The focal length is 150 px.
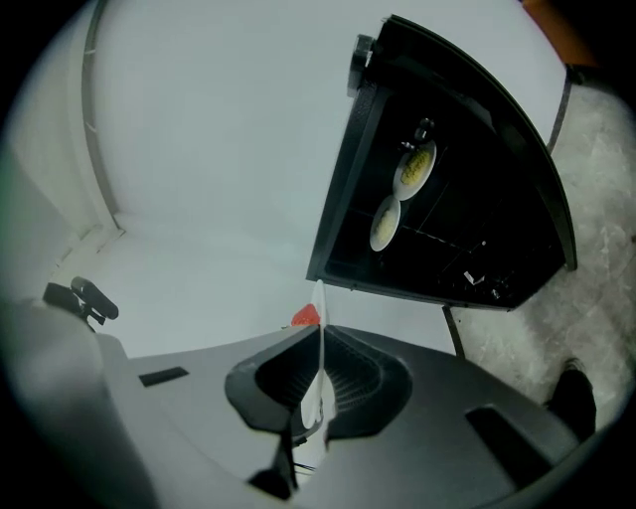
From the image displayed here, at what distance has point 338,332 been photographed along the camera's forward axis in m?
0.091

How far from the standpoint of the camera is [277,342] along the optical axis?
73 millimetres
